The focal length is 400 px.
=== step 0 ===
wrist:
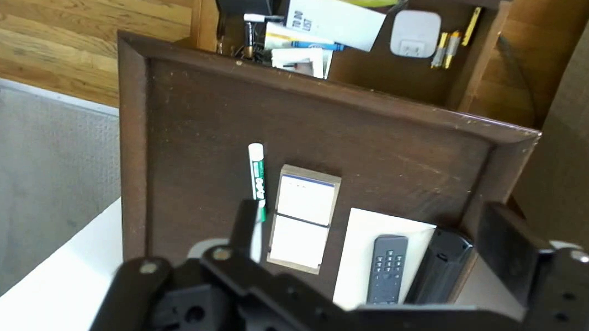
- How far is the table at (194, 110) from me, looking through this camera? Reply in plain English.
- About 21.4 inches from the camera.
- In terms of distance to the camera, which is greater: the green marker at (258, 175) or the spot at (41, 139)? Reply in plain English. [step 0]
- The spot at (41, 139) is more distant.
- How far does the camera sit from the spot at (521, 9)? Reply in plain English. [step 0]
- The camera is 39.3 inches from the spot at (521, 9).
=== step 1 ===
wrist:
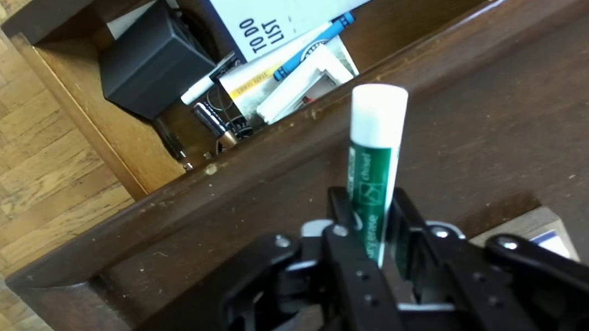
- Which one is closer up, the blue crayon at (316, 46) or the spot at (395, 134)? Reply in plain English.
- The spot at (395, 134) is the nearer one.
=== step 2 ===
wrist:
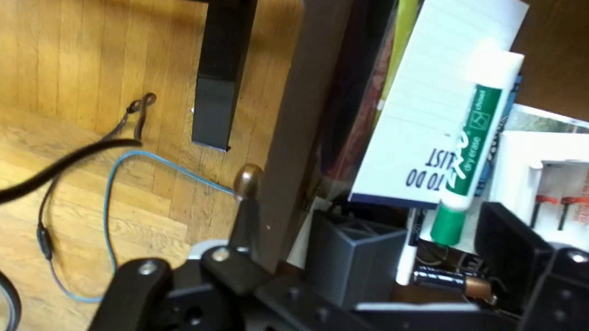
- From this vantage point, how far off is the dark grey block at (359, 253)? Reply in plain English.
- The dark grey block at (359, 253) sits about 9.6 inches away.
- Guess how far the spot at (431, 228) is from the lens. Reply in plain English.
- Approximately 10.3 inches.
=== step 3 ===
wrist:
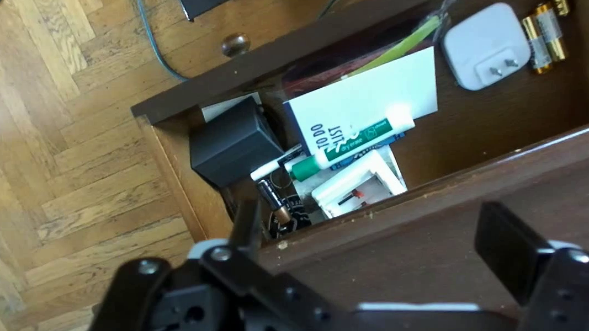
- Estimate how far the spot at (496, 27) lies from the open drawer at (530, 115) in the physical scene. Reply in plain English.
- Close to 3.4 inches.
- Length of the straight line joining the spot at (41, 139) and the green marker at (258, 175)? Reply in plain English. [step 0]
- The distance is about 50.0 inches.
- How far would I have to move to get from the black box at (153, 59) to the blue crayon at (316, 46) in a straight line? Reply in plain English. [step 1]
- 4.7 inches or so.
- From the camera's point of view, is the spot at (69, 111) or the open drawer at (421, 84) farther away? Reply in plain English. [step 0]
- The spot at (69, 111) is further away.
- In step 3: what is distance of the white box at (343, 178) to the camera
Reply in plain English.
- 14.1 inches, roughly.
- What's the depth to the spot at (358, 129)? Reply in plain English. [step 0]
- Estimated at 20.0 inches.
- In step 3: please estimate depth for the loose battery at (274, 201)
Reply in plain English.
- 15.5 inches, roughly.
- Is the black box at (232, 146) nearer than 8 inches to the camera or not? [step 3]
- No.
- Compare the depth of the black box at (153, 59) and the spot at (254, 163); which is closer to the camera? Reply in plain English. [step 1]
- The spot at (254, 163) is nearer the lens.
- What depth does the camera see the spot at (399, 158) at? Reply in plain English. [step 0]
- About 20.1 inches from the camera.
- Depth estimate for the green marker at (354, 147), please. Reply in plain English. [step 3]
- About 14.2 inches.
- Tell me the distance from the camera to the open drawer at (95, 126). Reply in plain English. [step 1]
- 10.9 inches from the camera.
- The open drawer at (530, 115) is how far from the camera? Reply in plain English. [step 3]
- I'd say 14.2 inches.
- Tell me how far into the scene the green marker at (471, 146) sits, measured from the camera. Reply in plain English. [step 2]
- The green marker at (471, 146) sits about 8.9 inches away.
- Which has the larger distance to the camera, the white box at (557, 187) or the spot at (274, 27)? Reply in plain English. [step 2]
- The spot at (274, 27) is the more distant one.
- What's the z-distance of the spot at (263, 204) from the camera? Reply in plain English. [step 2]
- Somewhere near 8.3 inches.
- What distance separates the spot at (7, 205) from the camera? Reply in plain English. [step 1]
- About 42.0 inches from the camera.
